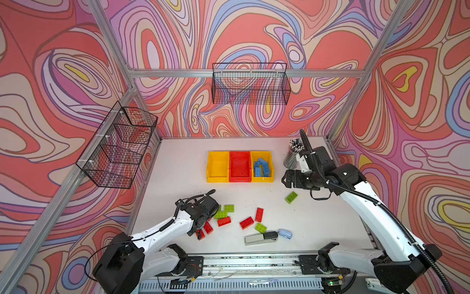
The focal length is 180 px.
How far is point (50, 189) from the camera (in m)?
0.551
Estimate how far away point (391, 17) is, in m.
0.761
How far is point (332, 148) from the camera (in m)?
1.248
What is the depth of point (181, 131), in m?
1.251
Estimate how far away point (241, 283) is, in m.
0.708
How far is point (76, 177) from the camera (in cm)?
59.8
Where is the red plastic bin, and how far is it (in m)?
(240, 164), 1.080 m
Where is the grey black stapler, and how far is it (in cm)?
(267, 237), 78.4 cm
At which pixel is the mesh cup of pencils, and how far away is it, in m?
(296, 146), 0.953 m
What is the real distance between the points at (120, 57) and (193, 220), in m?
0.829
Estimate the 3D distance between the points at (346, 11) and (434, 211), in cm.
83.9
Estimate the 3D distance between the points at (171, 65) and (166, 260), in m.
0.876
